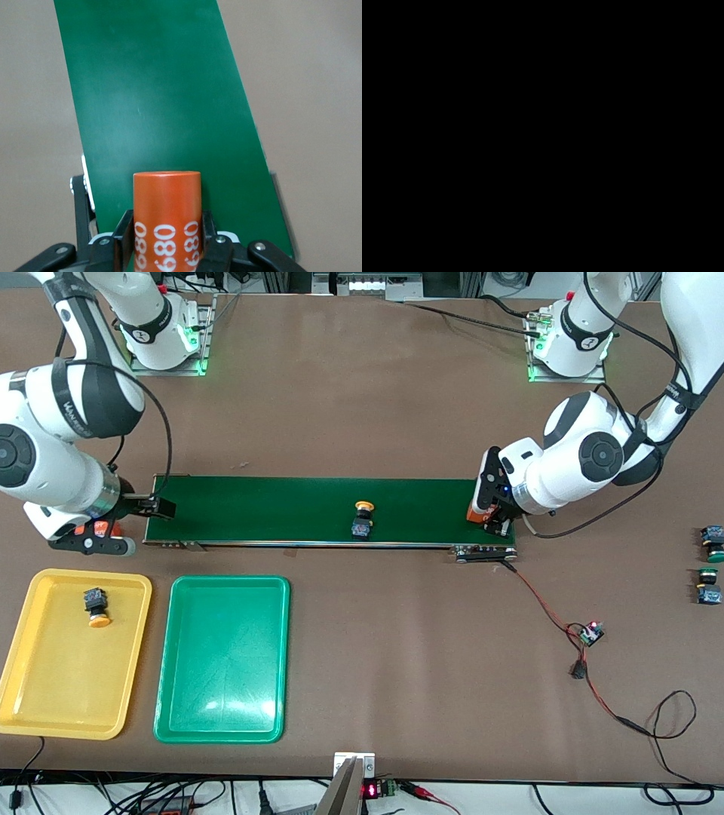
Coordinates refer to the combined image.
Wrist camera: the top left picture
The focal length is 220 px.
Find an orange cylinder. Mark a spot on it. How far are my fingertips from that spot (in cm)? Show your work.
Where the fingertips would meet: pixel (169, 221), depth ≈ 16.4 cm
Orange cylinder: pixel (168, 210), depth ≈ 12.5 cm
Forward = object depth - fingertip depth = 12.5 - 16.4 = -3.9 cm
Right of the fingertips ≈ 0.2 cm
Down from the fingertips ≈ -2.1 cm
Straight-line distance = √(forward² + right² + down²) = √((-3.9)² + 0.2² + (-2.1)²) = 4.4 cm
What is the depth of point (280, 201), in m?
0.188
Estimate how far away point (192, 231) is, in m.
0.129
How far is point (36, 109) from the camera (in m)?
0.253
